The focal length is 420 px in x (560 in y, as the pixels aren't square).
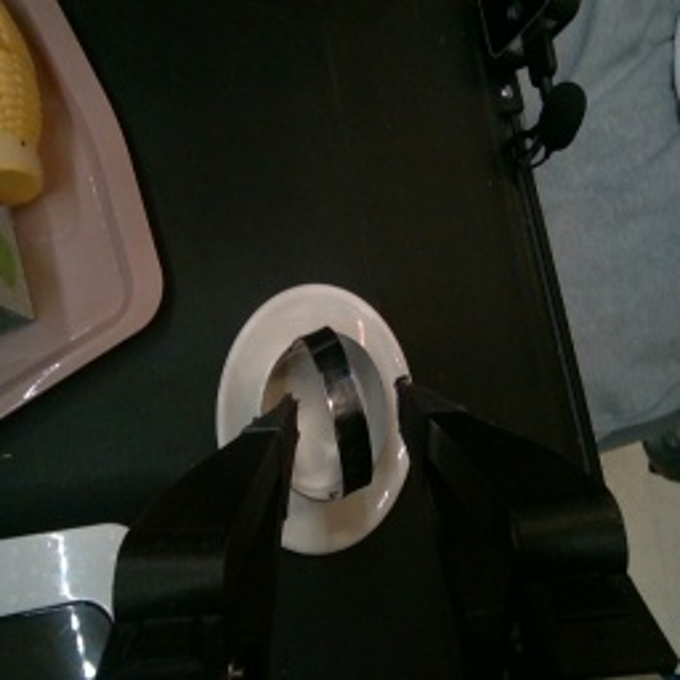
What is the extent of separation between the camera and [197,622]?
69 millimetres

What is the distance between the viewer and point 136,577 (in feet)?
0.227

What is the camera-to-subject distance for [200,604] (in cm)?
6.9

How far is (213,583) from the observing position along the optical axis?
0.226 ft

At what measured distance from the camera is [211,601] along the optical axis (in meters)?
0.069
